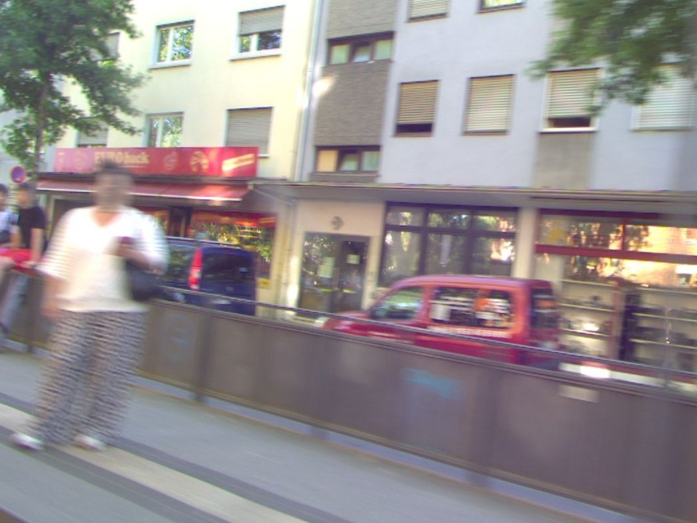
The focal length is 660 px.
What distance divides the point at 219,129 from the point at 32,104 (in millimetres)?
4840

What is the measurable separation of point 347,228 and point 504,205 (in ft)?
15.2

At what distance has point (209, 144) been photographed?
2096 centimetres

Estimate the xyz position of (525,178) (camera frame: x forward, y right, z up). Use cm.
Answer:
(1416, 386, 176)

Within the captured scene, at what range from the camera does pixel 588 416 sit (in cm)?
383

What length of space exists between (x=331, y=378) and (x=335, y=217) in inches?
491

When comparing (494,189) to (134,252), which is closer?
(134,252)

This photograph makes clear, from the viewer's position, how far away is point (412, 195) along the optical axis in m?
14.7

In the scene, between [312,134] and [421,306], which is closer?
[421,306]

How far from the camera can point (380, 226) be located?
16.6 m

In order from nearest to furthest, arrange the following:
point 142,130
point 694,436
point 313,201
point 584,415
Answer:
point 694,436, point 584,415, point 313,201, point 142,130

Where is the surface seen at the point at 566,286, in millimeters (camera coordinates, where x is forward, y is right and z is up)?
(14000, 4772, -507)

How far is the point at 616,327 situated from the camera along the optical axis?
1272 centimetres

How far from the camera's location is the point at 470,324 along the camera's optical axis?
911cm

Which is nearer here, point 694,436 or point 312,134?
point 694,436

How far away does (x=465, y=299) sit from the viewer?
9.44m

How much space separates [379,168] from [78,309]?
13087 mm

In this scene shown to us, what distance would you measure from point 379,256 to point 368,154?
2.62 metres

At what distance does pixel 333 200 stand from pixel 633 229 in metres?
7.60

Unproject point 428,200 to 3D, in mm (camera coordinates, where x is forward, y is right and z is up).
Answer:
(15074, 1843, 1344)

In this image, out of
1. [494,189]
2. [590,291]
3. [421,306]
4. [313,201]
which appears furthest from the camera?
[313,201]

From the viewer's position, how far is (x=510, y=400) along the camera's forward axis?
4180 mm

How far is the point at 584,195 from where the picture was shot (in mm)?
11747
